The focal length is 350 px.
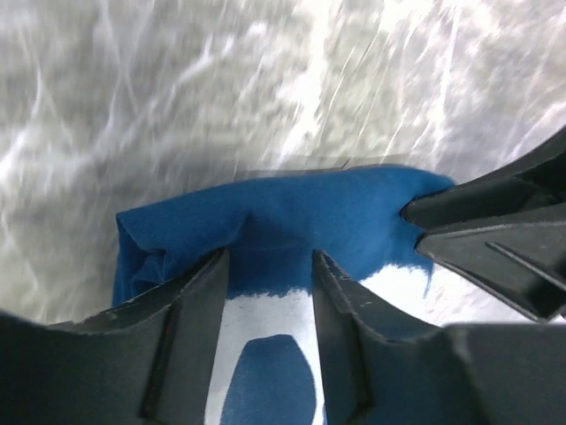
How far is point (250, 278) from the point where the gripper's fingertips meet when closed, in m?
0.02

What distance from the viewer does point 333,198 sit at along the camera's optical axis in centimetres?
16.9

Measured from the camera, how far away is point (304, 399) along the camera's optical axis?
0.19 metres

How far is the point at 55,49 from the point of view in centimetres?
10.0

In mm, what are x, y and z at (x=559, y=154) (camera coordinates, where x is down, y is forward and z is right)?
(-34, 191, 155)

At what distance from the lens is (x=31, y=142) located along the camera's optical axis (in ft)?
0.34

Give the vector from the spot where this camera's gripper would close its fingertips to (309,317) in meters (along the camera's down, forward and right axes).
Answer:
(0.037, 0.037, 0.021)

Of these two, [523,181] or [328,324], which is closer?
[328,324]

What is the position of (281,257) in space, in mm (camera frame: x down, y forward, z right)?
(20, 163, 0)

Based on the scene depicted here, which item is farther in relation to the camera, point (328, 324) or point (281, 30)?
point (281, 30)

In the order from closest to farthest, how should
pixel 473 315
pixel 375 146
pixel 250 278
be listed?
pixel 250 278, pixel 375 146, pixel 473 315

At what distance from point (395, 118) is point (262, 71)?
3.79 inches

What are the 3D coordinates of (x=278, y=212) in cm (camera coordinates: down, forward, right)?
(-0.1, 15.1, -0.2)

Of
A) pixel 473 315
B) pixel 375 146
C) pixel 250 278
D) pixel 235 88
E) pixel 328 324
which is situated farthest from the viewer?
pixel 473 315

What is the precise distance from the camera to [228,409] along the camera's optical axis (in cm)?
16.6

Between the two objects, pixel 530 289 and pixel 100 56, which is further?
pixel 530 289

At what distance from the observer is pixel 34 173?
0.350 ft

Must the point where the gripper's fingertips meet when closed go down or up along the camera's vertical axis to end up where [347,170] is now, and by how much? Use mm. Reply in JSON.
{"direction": "up", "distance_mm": 42}

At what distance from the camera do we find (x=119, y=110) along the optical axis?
0.12 metres

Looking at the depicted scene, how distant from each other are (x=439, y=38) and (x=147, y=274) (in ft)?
0.67

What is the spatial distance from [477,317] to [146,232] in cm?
43.4

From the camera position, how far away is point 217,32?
0.412 ft

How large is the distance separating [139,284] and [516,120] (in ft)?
1.08

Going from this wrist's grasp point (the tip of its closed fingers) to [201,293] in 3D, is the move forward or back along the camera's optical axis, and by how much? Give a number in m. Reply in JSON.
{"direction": "back", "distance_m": 0.041}

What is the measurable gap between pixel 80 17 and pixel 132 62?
1.8cm

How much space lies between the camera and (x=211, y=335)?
5.02 inches

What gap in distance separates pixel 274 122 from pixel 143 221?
71 mm
